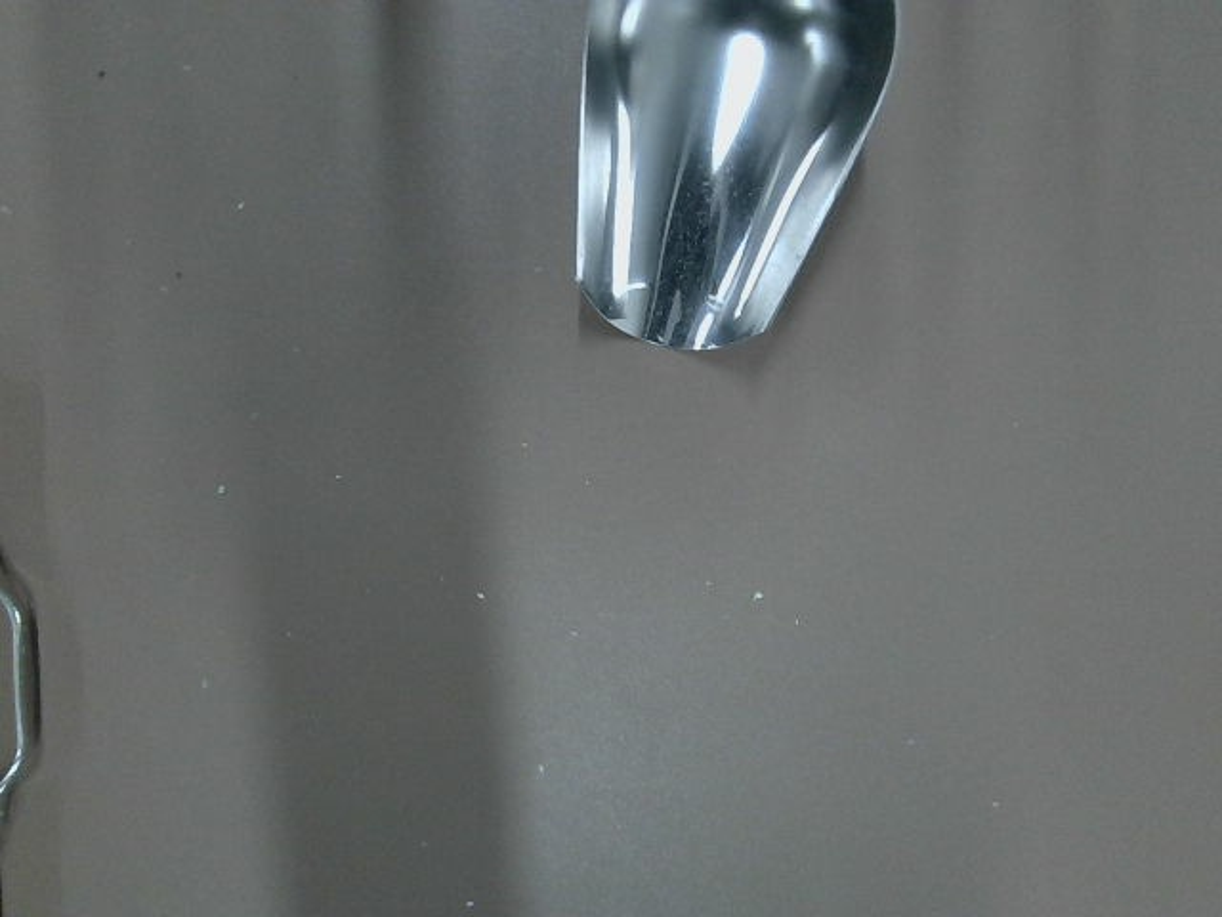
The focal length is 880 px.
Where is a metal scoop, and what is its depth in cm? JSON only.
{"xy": [728, 109], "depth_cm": 29.1}
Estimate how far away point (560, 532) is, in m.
0.33
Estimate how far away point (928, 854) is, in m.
0.33
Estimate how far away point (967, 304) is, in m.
0.32
